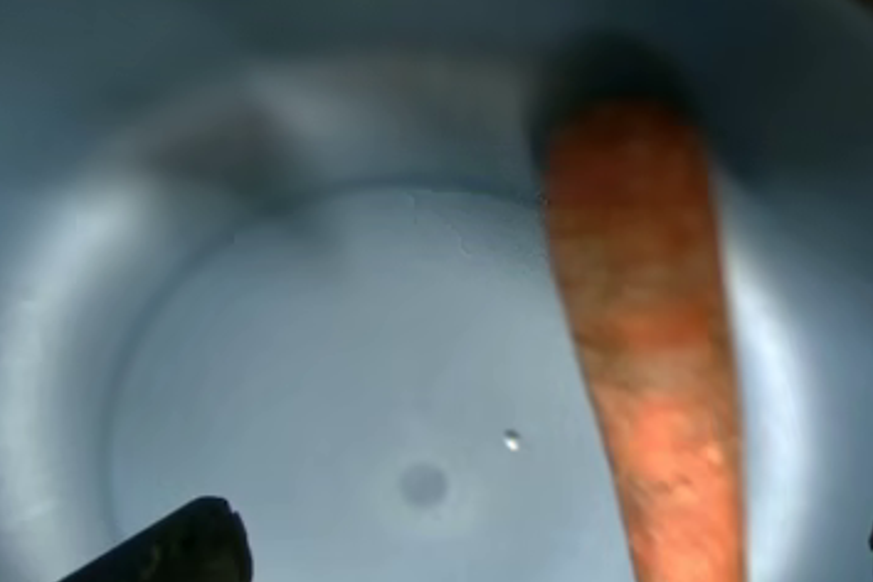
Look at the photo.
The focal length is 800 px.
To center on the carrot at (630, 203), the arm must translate right.
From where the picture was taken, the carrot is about eleven centimetres away.
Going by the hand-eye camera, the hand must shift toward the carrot up.
